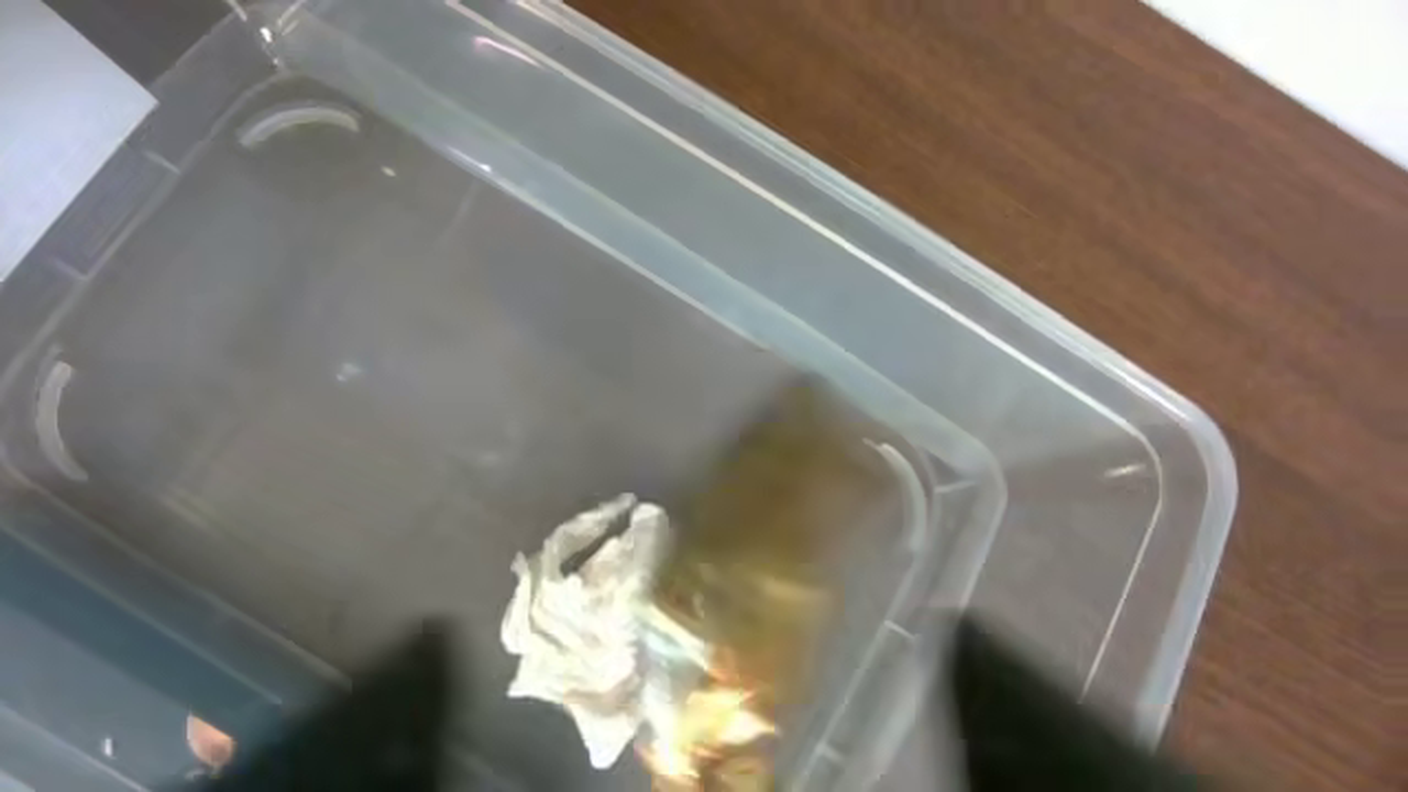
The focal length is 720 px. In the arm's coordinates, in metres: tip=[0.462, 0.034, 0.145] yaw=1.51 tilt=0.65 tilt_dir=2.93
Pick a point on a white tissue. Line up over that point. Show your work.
White tissue: at (577, 628)
Where the gripper would land: (654, 585)
Offset right in the image ≈ -0.022 m
Offset up in the image ≈ -0.012 m
Image right, in the arm's axes = (cos(yaw), sin(yaw)) = (cos(1.51), sin(1.51)) = (0.061, 0.998)
Image up, in the arm's axes = (-sin(yaw), cos(yaw)) = (-0.998, 0.061)
Move = offset right × image right + offset up × image up = -0.022 × (0.061, 0.998) + (-0.012) × (-0.998, 0.061) = (0.011, -0.023) m
Goal = tip + move = (0.462, 0.034) + (0.011, -0.023) = (0.473, 0.011) m
Distance to move = √(0.011² + (-0.023)²) = 0.025 m
Lined up before moving (within 0.02 m)? 0.025 ≥ 0.02, so no
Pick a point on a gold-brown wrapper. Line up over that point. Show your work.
Gold-brown wrapper: at (771, 559)
Where the gripper would land: (654, 585)
Offset right in the image ≈ 0.042 m
Offset up in the image ≈ 0.007 m
Image right, in the arm's axes = (cos(yaw), sin(yaw)) = (cos(1.51), sin(1.51)) = (0.061, 0.998)
Image up, in the arm's axes = (-sin(yaw), cos(yaw)) = (-0.998, 0.061)
Move = offset right × image right + offset up × image up = 0.042 × (0.061, 0.998) + 0.007 × (-0.998, 0.061) = (-0.004, 0.042) m
Goal = tip + move = (0.462, 0.034) + (-0.004, 0.042) = (0.458, 0.076) m
Distance to move = √((-0.004)² + 0.042²) = 0.042 m
Lined up before moving (within 0.02 m)? 0.042 ≥ 0.02, so no
